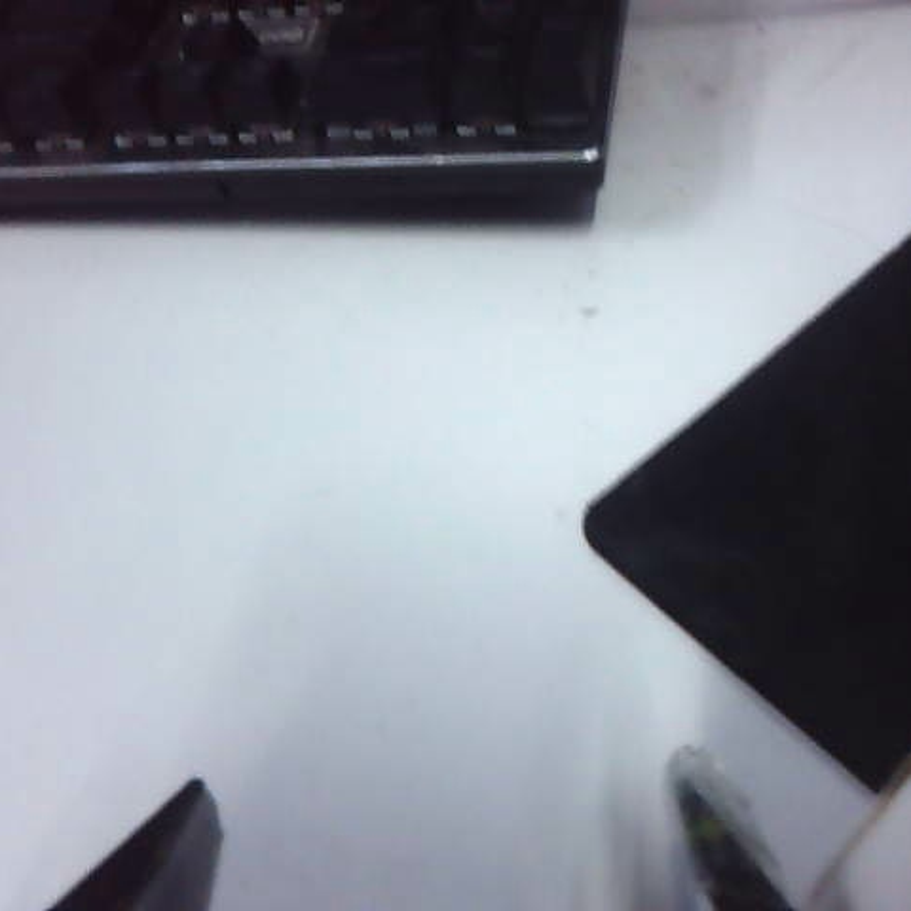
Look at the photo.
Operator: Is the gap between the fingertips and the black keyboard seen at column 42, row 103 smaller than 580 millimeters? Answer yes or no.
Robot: Yes
